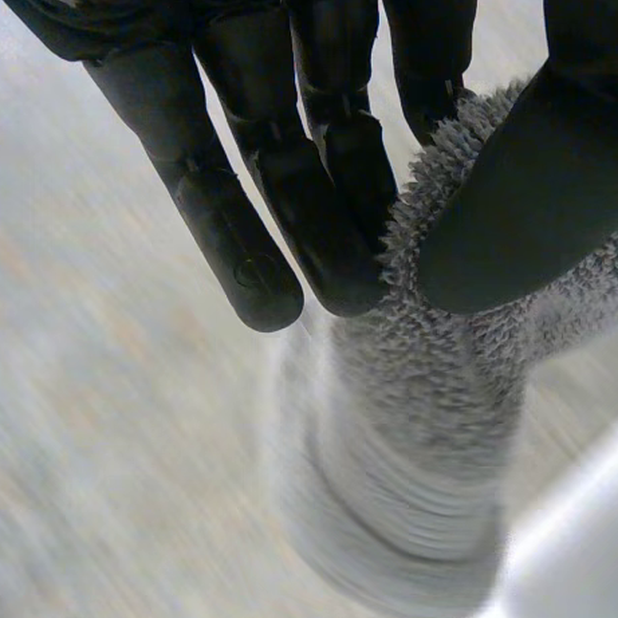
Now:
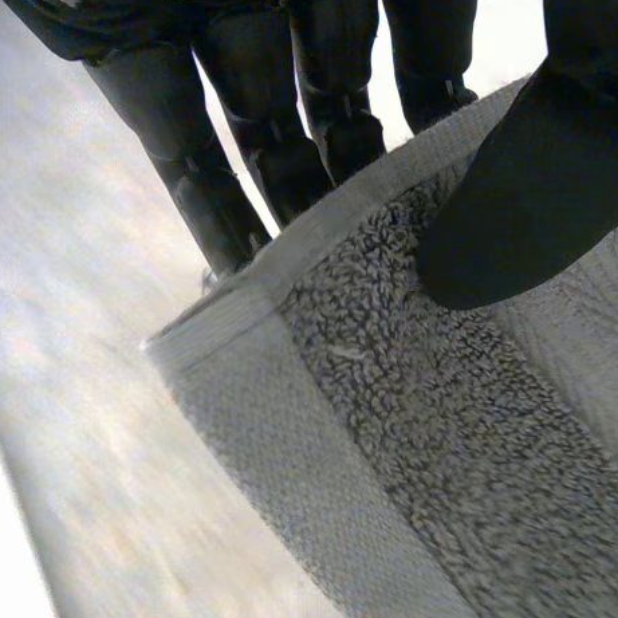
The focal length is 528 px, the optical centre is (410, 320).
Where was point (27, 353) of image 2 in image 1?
out of view
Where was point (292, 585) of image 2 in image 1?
[55, 343]
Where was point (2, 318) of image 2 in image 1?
out of view
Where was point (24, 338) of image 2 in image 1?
out of view
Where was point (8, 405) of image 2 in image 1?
out of view
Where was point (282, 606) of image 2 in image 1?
[45, 361]
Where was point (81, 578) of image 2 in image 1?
out of view
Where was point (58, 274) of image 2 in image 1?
out of view
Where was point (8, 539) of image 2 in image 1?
out of view
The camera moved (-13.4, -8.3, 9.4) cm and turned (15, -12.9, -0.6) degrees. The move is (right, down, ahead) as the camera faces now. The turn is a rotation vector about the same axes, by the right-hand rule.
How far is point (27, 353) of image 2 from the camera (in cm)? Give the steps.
In image 1: out of view, so can't triangulate
Depth ≈ 62.0 cm
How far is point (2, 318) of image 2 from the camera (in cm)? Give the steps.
In image 1: out of view, so can't triangulate
Depth ≈ 63.5 cm
